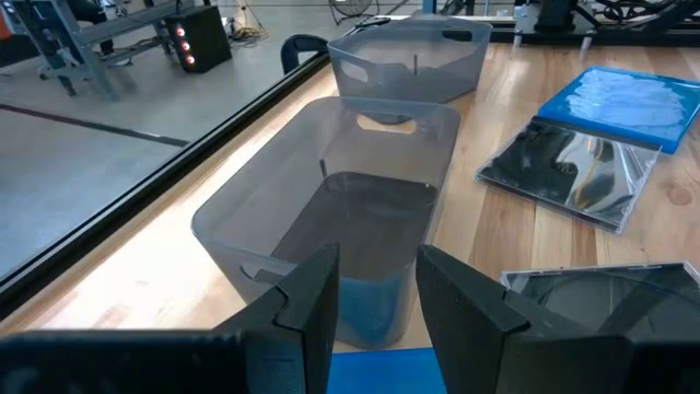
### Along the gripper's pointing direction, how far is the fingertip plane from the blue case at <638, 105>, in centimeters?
About 31.5 cm.

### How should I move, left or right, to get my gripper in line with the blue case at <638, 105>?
Right.

